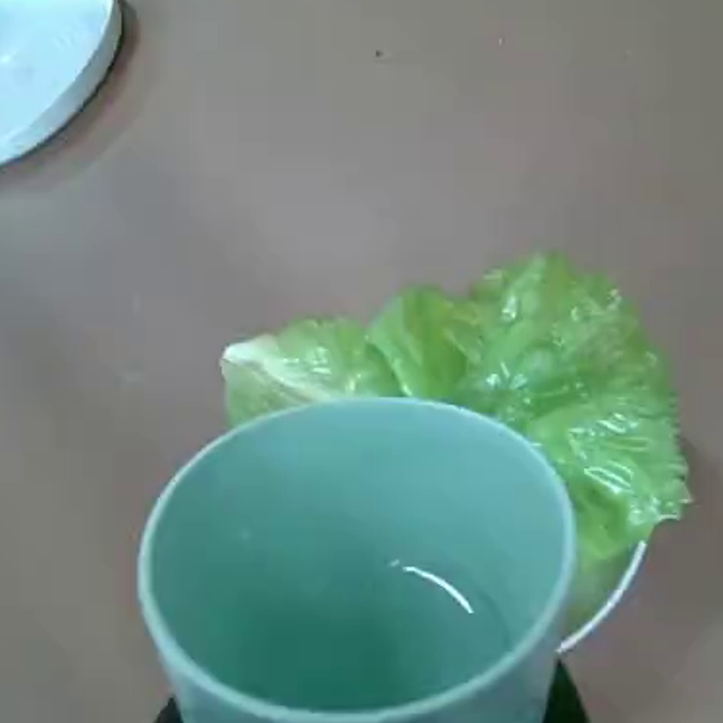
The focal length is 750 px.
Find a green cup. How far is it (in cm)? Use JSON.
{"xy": [355, 615], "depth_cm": 16.3}
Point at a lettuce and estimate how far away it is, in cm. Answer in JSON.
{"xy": [538, 371], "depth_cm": 24.4}
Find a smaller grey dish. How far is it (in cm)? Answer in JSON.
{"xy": [614, 583], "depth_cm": 22.0}
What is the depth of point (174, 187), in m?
0.424
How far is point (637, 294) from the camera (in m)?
0.305
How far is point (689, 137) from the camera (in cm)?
32.5
